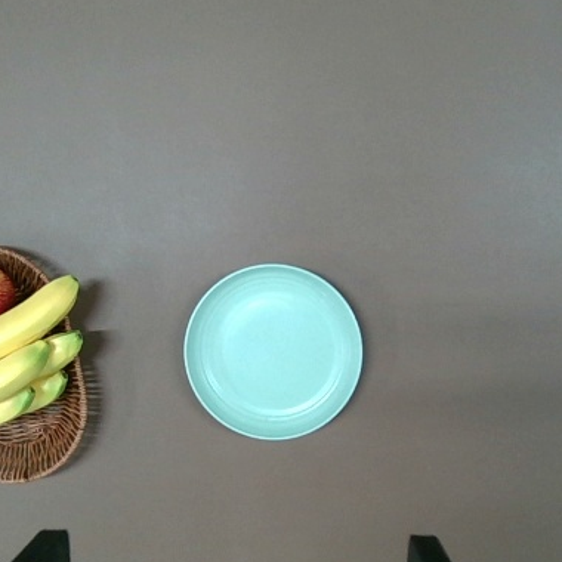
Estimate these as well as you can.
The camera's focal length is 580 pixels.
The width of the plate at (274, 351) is 19.9 cm.
